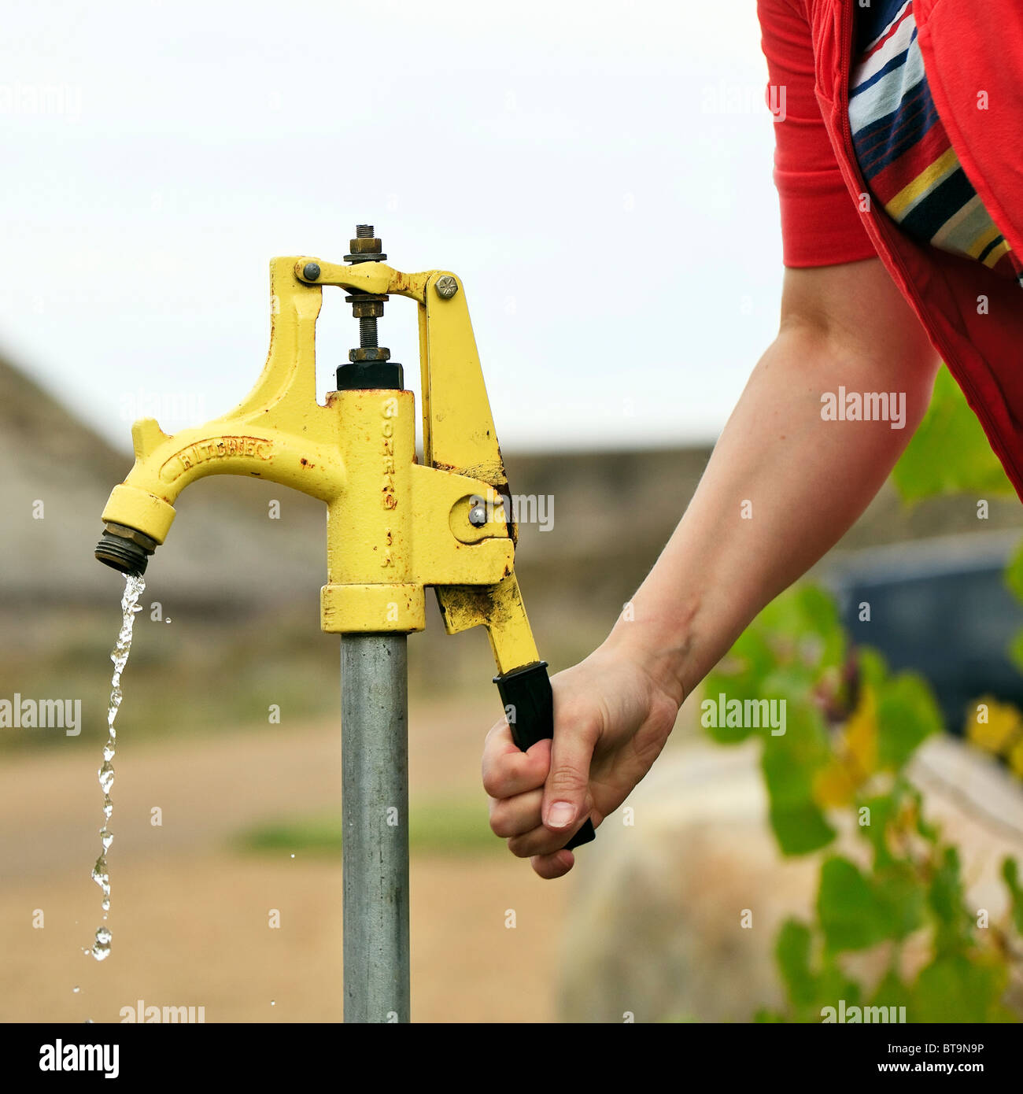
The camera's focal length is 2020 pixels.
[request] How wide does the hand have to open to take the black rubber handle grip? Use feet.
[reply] 0.1
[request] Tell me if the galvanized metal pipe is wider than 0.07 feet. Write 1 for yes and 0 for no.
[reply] 1
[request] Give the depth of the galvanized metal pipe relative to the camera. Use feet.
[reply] 4.1
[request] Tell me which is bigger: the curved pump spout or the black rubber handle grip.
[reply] curved pump spout
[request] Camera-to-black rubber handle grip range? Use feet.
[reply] 4.4
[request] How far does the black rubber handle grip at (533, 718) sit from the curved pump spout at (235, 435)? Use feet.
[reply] 0.9
